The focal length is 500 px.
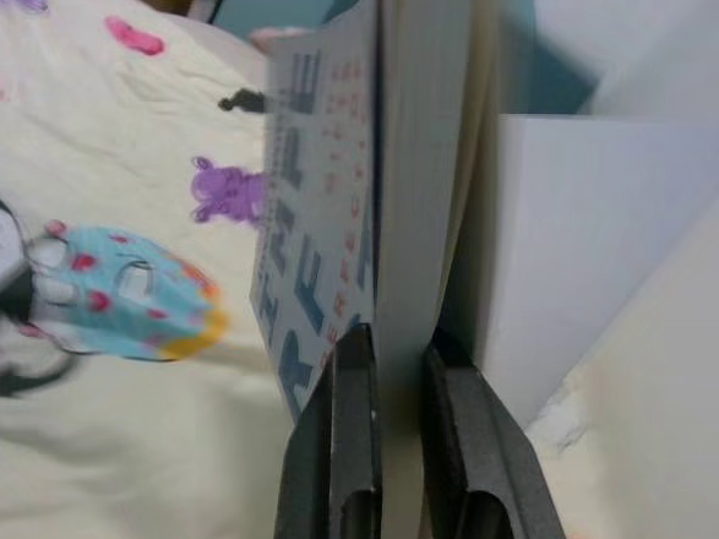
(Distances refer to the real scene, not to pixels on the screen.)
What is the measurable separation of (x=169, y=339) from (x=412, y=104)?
0.846 ft

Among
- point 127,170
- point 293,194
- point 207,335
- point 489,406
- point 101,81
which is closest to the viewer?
point 489,406

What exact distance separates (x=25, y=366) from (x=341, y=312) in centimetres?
19.3

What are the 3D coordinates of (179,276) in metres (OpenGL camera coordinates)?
(-0.126, -0.005, -0.350)

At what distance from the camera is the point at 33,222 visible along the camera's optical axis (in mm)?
316

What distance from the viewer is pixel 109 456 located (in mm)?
231

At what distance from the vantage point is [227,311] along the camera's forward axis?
34.6 cm

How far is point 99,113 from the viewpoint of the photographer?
0.492 m

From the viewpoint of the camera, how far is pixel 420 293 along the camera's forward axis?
88 mm

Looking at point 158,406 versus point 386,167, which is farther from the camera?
point 158,406

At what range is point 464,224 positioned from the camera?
9.2cm

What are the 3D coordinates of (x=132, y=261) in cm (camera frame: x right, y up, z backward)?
(-15.3, 0.5, -33.6)

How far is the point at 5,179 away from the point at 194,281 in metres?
0.143

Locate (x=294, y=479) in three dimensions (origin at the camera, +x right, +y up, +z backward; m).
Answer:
(-0.009, -0.029, -0.069)

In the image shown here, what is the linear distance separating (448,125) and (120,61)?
0.643 metres

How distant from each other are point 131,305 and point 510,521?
28.8 centimetres

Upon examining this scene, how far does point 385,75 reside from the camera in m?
0.083

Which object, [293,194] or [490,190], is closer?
[490,190]

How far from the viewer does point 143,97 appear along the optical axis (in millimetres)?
562

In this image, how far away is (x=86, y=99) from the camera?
49.7 centimetres

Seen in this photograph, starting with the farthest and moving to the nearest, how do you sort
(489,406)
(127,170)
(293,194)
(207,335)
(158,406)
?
1. (127,170)
2. (207,335)
3. (158,406)
4. (293,194)
5. (489,406)

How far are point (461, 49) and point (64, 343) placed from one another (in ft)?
0.856

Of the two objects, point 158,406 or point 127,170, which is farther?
point 127,170
